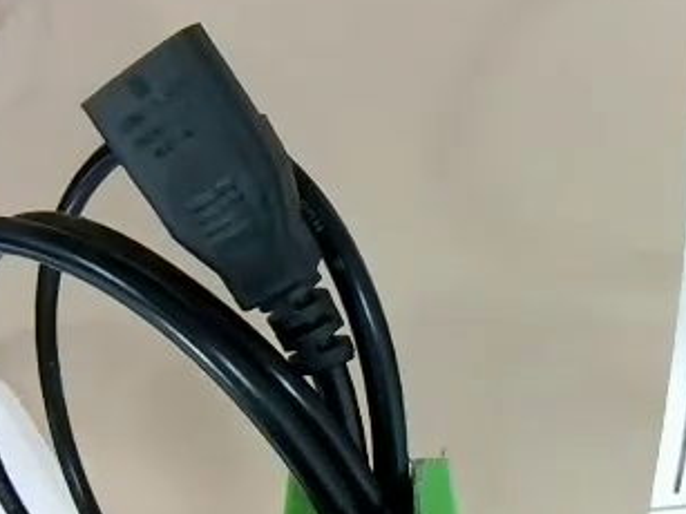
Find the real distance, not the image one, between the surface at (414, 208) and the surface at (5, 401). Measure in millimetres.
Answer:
My estimate is 246mm.
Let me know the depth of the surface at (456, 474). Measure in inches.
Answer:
17.1in.
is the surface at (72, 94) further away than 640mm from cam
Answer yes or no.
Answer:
no
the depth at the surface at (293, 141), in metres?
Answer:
Estimated at 0.365m.
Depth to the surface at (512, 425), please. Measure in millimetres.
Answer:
Its depth is about 420mm.
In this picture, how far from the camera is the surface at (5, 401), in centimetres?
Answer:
Estimated at 41.9cm.
